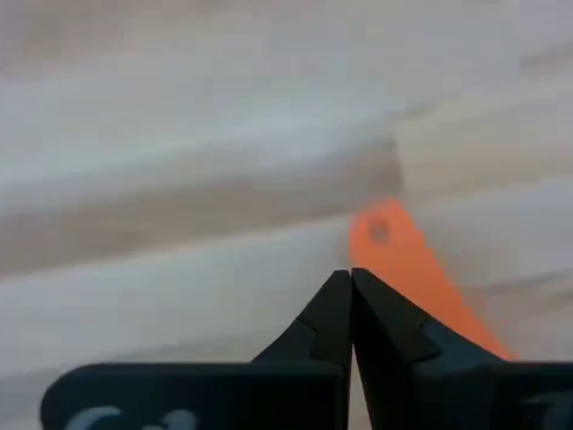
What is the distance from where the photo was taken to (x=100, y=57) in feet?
0.599

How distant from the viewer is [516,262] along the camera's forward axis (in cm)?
16.7

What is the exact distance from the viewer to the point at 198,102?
17.9 centimetres

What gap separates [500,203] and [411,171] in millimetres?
43

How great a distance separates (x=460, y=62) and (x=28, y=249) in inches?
8.48

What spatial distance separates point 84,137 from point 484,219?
186 mm

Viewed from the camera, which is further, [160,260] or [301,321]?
[160,260]

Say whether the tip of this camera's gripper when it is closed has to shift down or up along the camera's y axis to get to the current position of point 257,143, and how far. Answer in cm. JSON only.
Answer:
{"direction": "up", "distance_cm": 5.2}

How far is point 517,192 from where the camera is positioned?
0.167 meters

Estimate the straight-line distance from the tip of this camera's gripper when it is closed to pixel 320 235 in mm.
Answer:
67

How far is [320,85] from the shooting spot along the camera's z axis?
0.175m

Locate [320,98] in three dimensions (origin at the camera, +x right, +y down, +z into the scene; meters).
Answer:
(0.016, -0.053, 0.175)

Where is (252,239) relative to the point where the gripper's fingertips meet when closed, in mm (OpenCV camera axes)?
(-33, -9, 68)

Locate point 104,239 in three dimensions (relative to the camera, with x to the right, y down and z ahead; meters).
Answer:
(-0.083, 0.011, 0.182)

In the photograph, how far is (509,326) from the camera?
6.58 inches

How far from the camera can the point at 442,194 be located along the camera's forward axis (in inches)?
6.69

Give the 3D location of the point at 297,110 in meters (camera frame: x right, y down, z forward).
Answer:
(0.005, -0.047, 0.175)

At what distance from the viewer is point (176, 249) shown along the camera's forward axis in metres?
0.180

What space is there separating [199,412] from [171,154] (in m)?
0.156

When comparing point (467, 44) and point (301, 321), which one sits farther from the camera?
point (467, 44)

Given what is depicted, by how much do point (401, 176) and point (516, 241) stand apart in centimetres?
6.0

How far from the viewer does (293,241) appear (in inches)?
6.90

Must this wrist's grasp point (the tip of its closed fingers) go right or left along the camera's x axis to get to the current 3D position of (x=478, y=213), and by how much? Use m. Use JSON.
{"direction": "right", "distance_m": 0.069}

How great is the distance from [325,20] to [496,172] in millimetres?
103
